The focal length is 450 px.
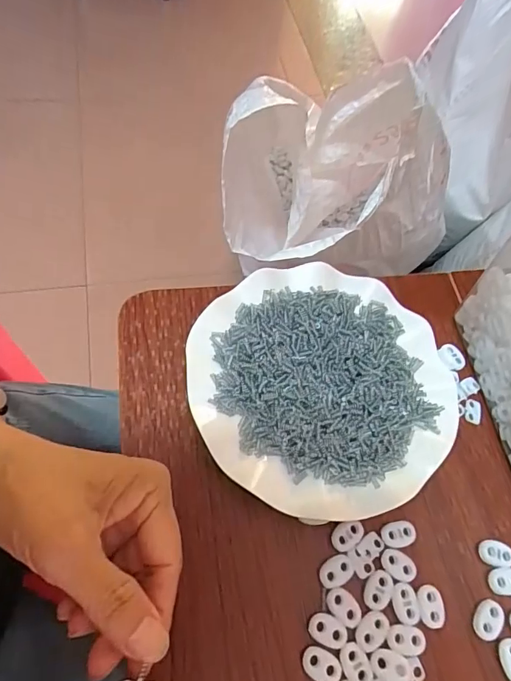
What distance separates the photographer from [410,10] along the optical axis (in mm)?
2198

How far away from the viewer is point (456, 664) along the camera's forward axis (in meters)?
0.265

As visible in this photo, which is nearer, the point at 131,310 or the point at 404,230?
the point at 131,310

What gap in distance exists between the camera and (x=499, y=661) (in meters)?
0.268

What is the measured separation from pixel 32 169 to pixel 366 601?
1.502 metres

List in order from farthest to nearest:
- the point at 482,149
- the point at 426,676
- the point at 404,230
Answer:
the point at 482,149, the point at 404,230, the point at 426,676

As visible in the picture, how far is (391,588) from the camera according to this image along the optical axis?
0.277 metres

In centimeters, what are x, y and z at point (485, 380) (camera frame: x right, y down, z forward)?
(17.8, 3.1, 34.8)

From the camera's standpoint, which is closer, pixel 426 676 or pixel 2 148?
pixel 426 676

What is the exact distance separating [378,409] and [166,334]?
164mm

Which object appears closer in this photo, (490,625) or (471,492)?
(490,625)

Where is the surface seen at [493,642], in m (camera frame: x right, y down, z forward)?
(0.144, 0.183, 0.272)

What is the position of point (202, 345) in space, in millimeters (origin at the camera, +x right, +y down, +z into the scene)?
(-37, 4, 316)

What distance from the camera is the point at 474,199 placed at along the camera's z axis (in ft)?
2.504

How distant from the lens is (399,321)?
0.350 meters

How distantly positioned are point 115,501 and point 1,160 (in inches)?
58.63

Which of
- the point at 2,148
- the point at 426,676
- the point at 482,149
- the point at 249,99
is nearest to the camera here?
the point at 426,676

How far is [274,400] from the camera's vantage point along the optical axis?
31.2cm

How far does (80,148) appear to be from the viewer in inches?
51.59

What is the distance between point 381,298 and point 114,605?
0.890 feet

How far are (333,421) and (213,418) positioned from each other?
8.2 centimetres

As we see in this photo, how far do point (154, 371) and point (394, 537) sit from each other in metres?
0.198

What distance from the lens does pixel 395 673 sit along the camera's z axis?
0.256m
